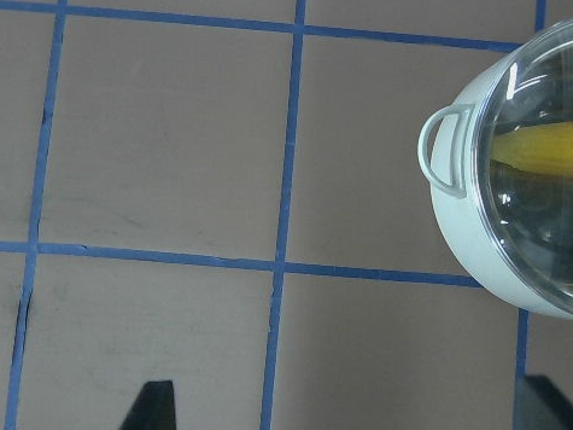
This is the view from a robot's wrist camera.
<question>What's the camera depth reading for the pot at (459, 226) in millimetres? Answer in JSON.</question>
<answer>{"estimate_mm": 466}</answer>
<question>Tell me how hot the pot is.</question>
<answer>I can't tell the pot's temperature from this photo.</answer>
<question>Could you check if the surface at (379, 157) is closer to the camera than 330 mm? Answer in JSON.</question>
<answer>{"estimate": false}</answer>
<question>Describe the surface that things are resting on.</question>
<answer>It is a flat grey-brown surface divided into rectangles by blue lines, like tiles.</answer>
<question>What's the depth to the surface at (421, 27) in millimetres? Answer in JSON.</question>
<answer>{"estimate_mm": 553}</answer>
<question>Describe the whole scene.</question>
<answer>A white pot with a side handle and a clear lid is partly in view at the right edge, with something yellow visible through the lid. The rest of the view is mostly an empty grey-brown surface crossed by a grid of blue lines. Dark gripper tips show at the two bottom corners.</answer>
